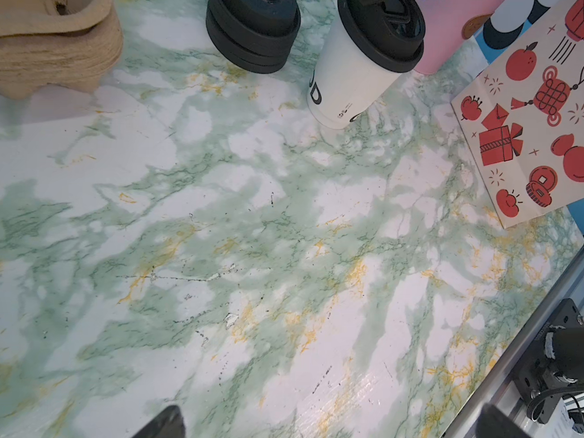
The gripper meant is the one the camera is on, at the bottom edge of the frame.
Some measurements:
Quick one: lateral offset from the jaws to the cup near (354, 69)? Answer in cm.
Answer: right by 2.6
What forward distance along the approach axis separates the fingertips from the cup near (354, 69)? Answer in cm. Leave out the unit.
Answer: 24.7
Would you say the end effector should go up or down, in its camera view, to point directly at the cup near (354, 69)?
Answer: up
